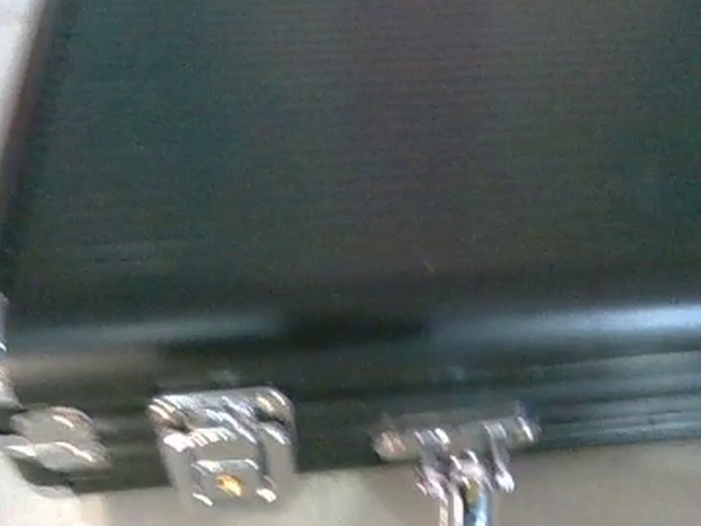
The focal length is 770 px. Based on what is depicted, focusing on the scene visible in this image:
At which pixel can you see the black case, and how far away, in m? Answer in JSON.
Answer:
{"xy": [478, 141], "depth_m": 0.177}

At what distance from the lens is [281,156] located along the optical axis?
17.3 centimetres

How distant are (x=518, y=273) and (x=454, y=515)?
53 mm

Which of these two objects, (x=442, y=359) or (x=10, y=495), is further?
(x=10, y=495)

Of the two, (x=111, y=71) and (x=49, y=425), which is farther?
(x=111, y=71)

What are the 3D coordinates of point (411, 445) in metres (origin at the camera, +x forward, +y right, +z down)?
(0.160, 0.013, 0.039)

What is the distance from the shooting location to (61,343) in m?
0.139

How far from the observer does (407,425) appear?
0.520ft

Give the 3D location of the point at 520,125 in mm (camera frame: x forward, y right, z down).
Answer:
(181, 40, -32)

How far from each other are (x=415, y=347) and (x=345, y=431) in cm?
2.7

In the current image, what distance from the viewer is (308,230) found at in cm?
15.7

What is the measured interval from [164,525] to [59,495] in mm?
27

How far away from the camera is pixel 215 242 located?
0.508 ft

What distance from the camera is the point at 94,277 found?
0.485ft

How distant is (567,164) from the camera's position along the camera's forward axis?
0.565 feet

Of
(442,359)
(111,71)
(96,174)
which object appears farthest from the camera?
(111,71)

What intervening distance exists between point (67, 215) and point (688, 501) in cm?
15.9

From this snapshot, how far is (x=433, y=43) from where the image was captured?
20.4 centimetres
